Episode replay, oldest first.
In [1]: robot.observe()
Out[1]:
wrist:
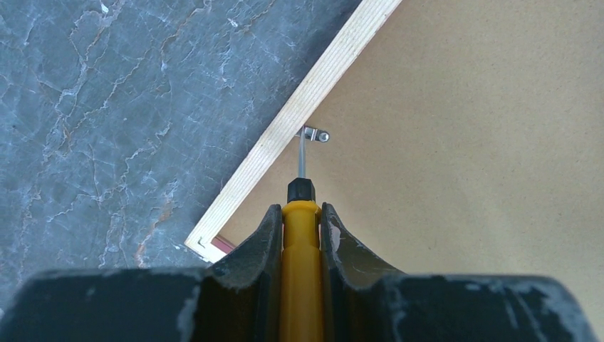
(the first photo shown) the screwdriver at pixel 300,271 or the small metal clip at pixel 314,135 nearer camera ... The screwdriver.
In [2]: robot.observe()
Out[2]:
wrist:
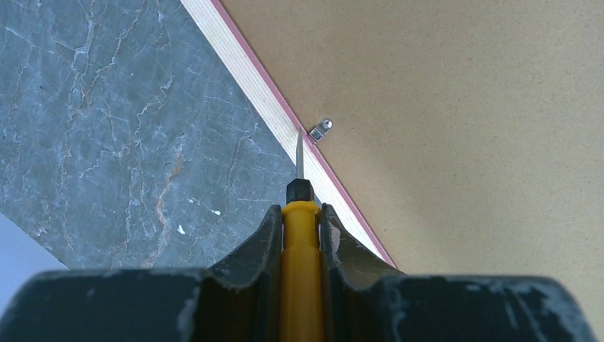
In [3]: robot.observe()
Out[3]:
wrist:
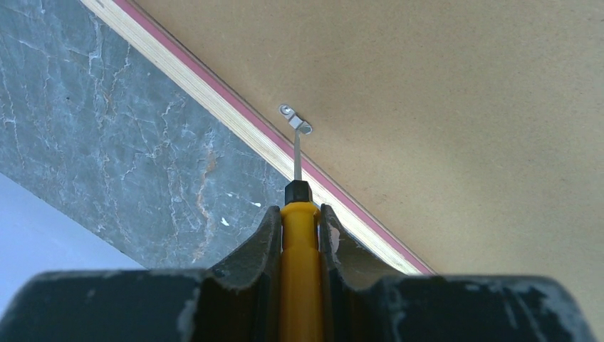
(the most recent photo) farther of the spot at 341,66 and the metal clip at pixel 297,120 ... The metal clip at pixel 297,120.
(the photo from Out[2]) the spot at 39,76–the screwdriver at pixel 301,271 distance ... 269 mm.
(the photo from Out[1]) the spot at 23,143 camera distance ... 226 mm.
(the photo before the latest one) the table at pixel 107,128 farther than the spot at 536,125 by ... 81 mm.
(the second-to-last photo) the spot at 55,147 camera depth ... 268 mm.
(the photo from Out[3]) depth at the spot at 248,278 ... 65 mm.
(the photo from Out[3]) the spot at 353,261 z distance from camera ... 80 mm.
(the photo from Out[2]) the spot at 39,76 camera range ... 236 mm.
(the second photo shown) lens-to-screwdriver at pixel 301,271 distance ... 98 mm.
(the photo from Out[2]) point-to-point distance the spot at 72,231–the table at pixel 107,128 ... 149 mm.
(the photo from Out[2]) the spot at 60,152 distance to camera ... 269 mm.
